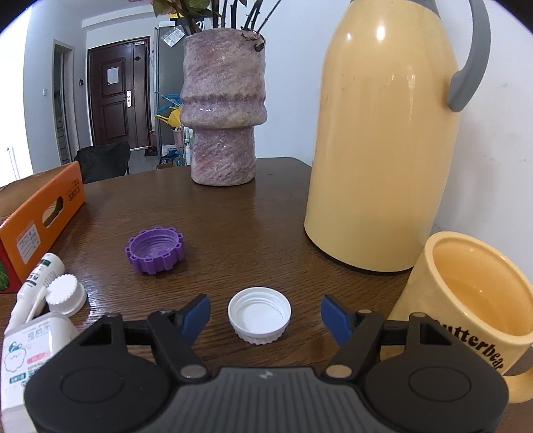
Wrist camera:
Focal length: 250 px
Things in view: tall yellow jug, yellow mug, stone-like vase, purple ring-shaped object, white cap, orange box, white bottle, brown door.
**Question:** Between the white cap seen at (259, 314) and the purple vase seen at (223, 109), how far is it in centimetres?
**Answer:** 26.8

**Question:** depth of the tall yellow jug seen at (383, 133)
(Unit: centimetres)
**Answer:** 15.6

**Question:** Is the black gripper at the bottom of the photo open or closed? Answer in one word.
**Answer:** Open

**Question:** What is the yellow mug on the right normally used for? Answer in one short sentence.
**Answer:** It is normally used for drinking hot drinks such as coffee or tea.

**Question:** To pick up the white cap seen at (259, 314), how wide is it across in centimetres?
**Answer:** 4.1

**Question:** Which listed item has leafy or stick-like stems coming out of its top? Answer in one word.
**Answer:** Vase

